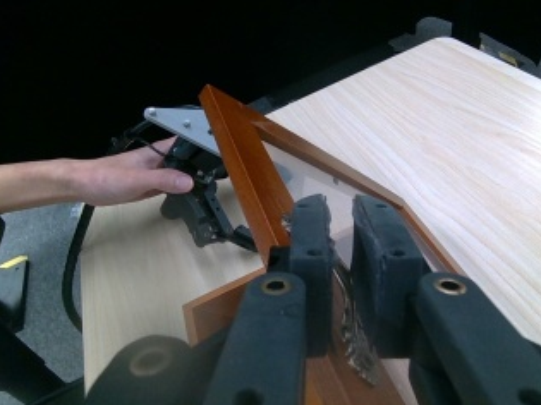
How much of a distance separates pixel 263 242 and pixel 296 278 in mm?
48

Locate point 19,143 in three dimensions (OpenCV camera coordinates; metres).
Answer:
(-0.588, -0.140, 0.938)

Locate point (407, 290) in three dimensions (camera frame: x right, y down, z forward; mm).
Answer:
(29, 19, 76)

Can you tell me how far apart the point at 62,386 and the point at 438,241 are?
54.7 centimetres

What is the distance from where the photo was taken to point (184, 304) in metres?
0.348

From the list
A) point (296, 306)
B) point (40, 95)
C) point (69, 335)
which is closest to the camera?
point (296, 306)

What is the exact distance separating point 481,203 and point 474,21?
131.8cm

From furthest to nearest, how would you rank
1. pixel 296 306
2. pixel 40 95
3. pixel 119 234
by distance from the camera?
1. pixel 40 95
2. pixel 119 234
3. pixel 296 306

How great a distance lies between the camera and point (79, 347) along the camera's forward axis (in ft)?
3.952

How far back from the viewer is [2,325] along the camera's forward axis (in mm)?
472

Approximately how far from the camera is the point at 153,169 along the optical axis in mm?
372

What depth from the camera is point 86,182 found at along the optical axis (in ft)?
1.232

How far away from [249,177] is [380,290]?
8.5cm

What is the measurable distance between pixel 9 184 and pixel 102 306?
0.483 feet

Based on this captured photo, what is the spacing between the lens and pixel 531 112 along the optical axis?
16.05 inches

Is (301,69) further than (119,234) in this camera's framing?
Yes

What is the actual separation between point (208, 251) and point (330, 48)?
951mm

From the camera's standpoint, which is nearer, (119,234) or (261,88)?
(119,234)

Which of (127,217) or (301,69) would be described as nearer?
(127,217)

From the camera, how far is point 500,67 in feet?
1.556

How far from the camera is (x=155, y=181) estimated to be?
1.141ft

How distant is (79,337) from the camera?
4.036 ft

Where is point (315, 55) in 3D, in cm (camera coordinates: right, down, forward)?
(14.0, -45.3, 114.2)
